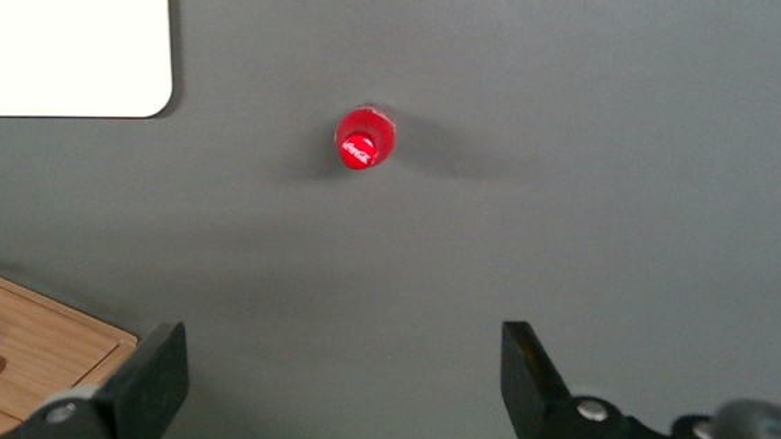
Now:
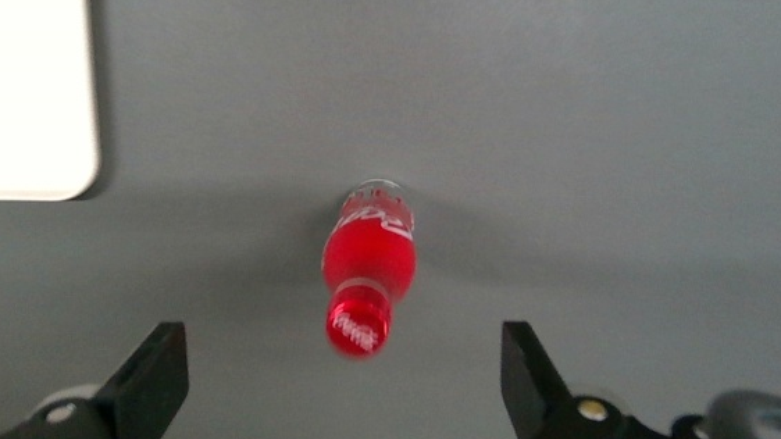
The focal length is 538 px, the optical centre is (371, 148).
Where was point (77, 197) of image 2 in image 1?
[154, 115]
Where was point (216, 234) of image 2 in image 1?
[255, 141]
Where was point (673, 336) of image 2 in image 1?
[579, 214]
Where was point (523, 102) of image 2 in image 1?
[471, 46]
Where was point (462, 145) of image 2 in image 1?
[429, 76]
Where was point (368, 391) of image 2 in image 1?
[364, 256]
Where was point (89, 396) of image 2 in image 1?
on the gripper
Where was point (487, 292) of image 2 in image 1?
[447, 182]
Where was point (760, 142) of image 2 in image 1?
[636, 75]
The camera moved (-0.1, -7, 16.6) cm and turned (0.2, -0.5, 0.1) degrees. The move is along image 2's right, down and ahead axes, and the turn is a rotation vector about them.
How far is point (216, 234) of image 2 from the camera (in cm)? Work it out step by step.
Match in image 1: (255, 141)
Lens distortion: small
Without the rotation = (255, 141) rotated by (-0.2, 0.5, -0.1) degrees = (260, 143)
Disparity in y = 143 - 234 = -91 px
Pixels from centre = 143 - 148 = -5 px
Depth = (focal length * move down - pixels from centre * move ahead) / disparity = (538 * (-7) - (-5) * 16.6) / (-91) = (-3766 - (-83)) / (-91) = -3683 / (-91) = 40.5 cm
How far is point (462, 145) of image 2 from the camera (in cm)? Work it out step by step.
Match in image 1: (429, 76)
Lens distortion: small
Without the rotation = (429, 76) rotated by (-0.2, 0.5, -0.1) degrees = (434, 78)
Disparity in y = 78 - 145 = -67 px
Pixels from centre = 78 - 148 = -70 px
Depth = (focal length * move down - pixels from centre * move ahead) / disparity = (538 * (-7) - (-70) * 16.6) / (-67) = (-3766 - (-1162)) / (-67) = -2604 / (-67) = 38.9 cm
